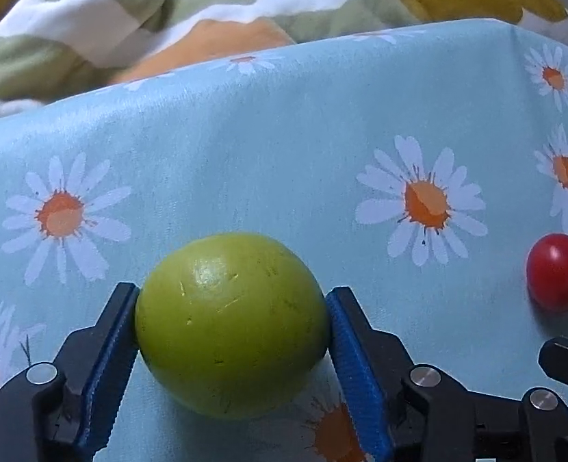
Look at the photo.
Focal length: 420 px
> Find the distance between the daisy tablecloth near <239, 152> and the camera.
I'd say 7in.
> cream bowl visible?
No
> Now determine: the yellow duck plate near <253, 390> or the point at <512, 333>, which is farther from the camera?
This image doesn't seem to have a yellow duck plate in it.
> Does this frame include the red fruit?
Yes
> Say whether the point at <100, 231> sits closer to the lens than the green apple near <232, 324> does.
No
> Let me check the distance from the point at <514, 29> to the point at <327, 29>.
approx 8in
